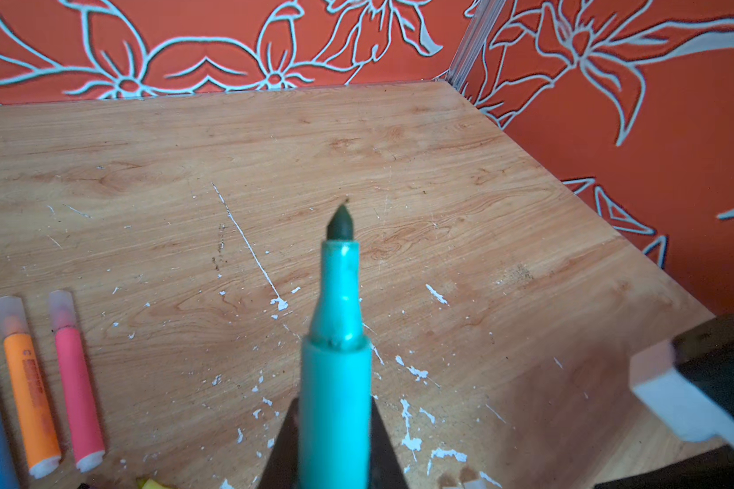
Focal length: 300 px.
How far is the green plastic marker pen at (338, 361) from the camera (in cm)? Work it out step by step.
Actual span ≈ 1.4 cm
Opposite edges: (302, 361), (371, 362)
Span in pixels = sqrt((371 - 302)^2 + (362 - 361)^2) = 69 px
Distance = focal length * actual span / span in pixels = 300 * 1.4 / 69 = 6.1 cm
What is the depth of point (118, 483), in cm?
19.9
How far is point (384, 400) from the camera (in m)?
0.261
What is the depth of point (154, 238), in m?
0.309
